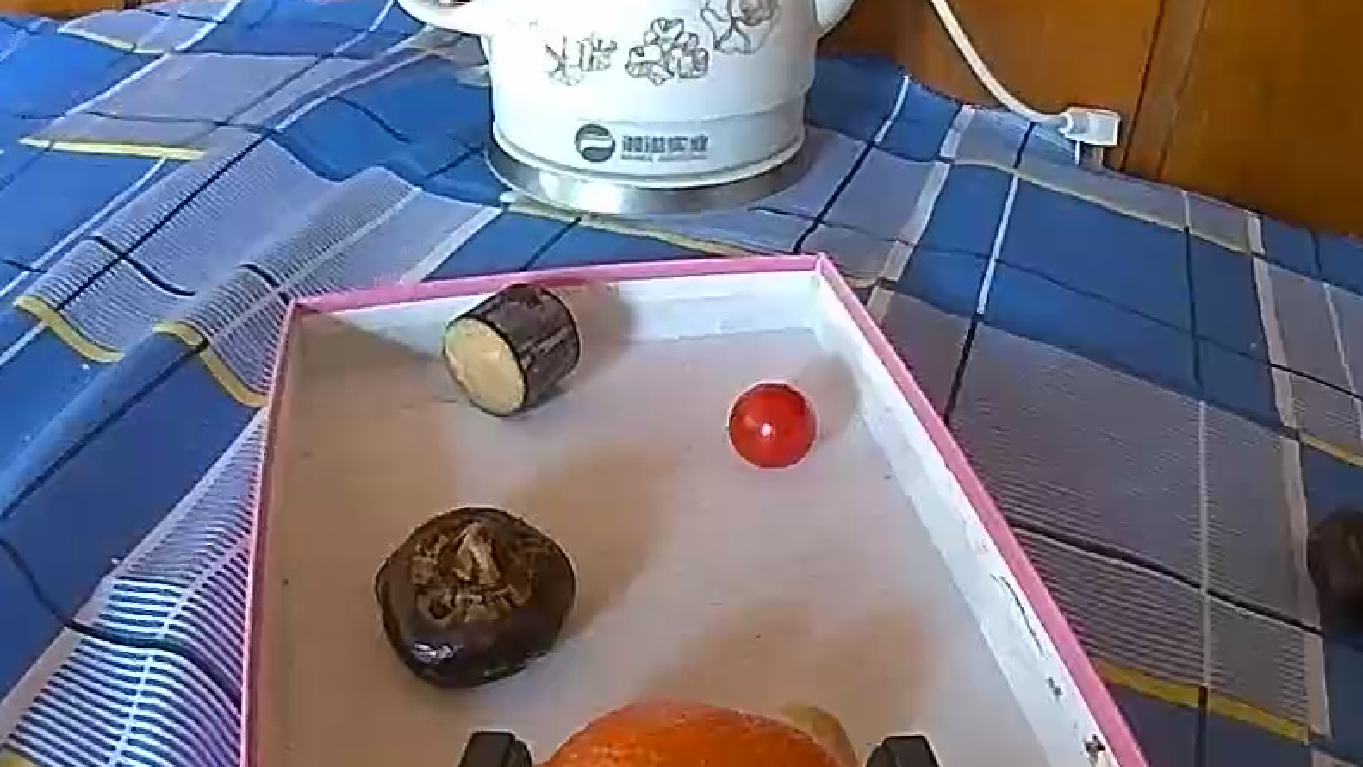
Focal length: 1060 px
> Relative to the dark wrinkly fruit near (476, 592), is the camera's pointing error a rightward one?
Yes
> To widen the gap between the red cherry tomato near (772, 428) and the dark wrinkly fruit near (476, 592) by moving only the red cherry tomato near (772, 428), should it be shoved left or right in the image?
Right
